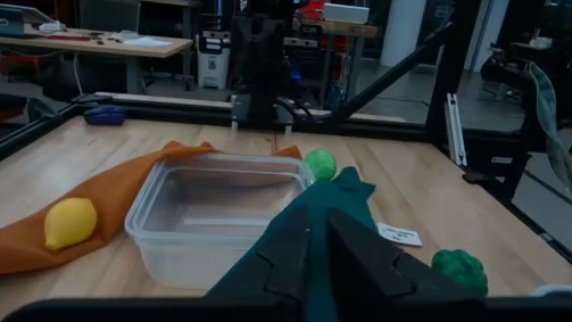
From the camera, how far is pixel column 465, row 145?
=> Somewhere near 76.2 centimetres.
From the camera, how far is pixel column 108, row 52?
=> Somewhere near 205.1 centimetres.
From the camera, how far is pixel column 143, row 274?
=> Somewhere near 33.7 centimetres.
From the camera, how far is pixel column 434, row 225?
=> Somewhere near 47.4 centimetres.
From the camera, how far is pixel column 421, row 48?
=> Somewhere near 70.6 centimetres.
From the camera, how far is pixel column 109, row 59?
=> Somewhere near 249.0 centimetres.
